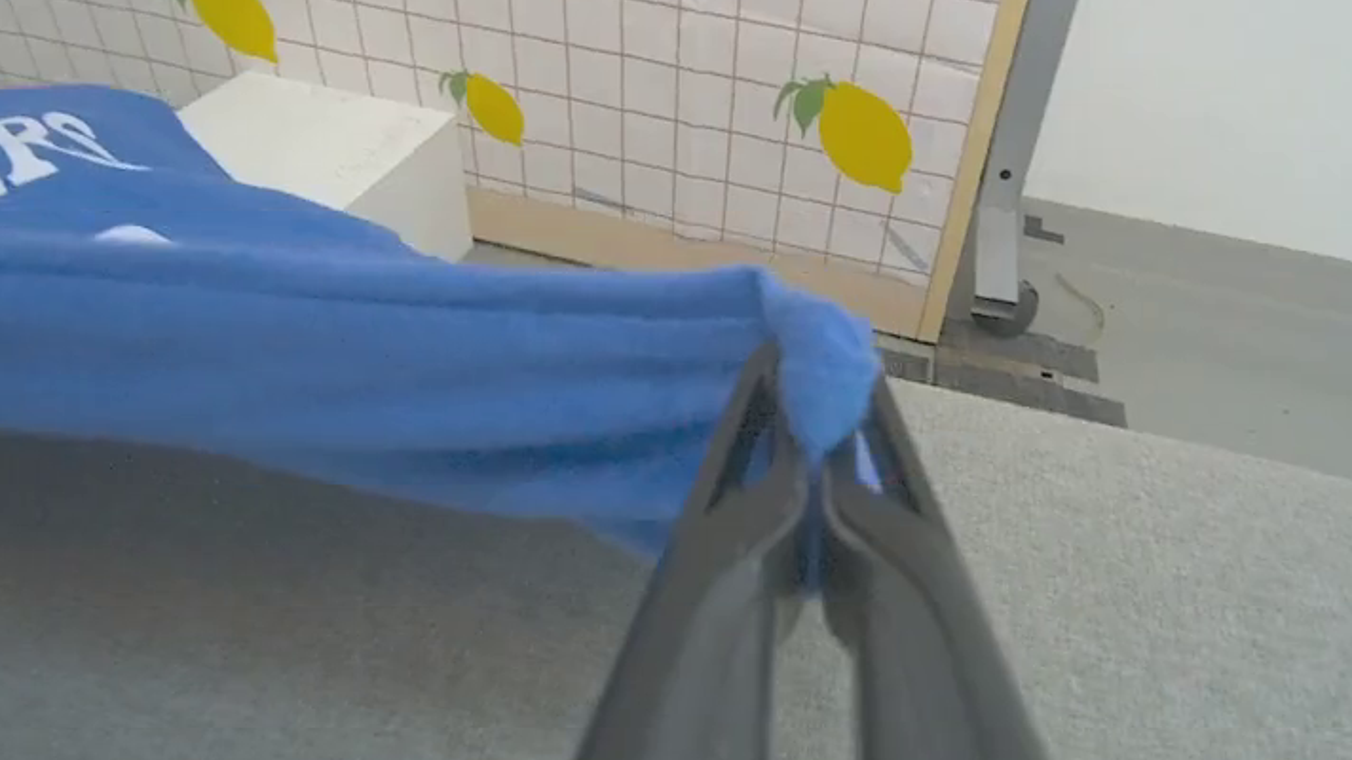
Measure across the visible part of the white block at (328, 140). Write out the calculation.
Real span: about 24.6 cm
Edge pixels: (208, 93), (467, 194)
Span in the image = sqrt((467 - 208)^2 + (194 - 93)^2) = 278 px
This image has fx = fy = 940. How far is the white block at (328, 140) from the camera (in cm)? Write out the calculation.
Depth = focal length * real span / span in the image = 940 * 24.6 / 278 = 83.2 cm
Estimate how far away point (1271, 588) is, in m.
0.265
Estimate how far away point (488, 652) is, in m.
0.214
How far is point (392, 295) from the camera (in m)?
0.123
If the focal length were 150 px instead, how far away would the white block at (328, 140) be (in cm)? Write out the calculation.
Depth = focal length * real span / span in the image = 150 * 24.6 / 278 = 13.3 cm
